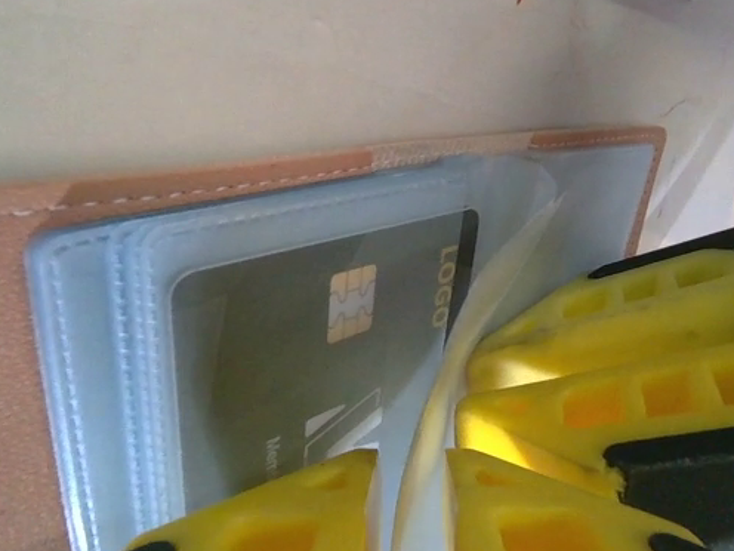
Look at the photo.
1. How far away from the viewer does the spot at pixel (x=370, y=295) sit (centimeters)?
9.5 centimeters
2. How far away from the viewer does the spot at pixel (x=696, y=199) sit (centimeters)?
19.3 centimeters
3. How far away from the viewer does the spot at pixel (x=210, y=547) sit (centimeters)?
6.5 centimeters
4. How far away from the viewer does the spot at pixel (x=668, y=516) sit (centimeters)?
7.9 centimeters
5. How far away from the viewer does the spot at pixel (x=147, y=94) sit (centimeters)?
6.8 centimeters
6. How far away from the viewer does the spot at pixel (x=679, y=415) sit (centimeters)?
8.3 centimeters
